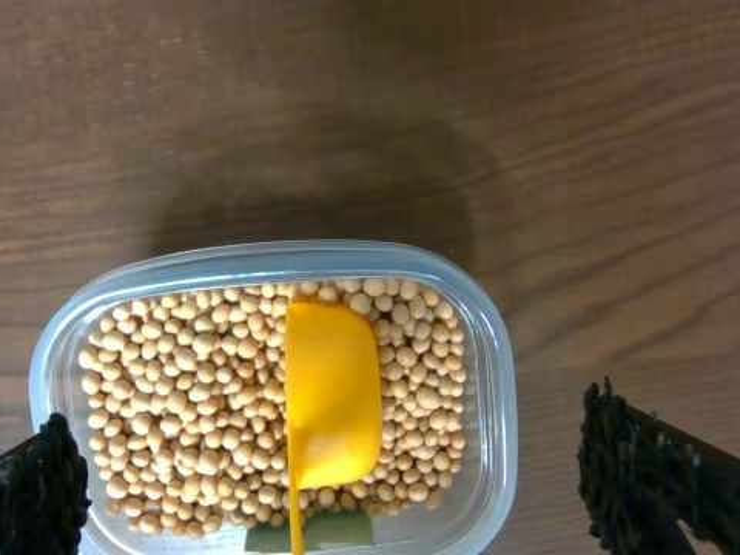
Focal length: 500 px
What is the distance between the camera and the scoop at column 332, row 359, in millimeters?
166
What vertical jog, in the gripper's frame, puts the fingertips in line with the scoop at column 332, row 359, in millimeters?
23 down
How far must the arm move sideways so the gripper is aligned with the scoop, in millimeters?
5 to the right
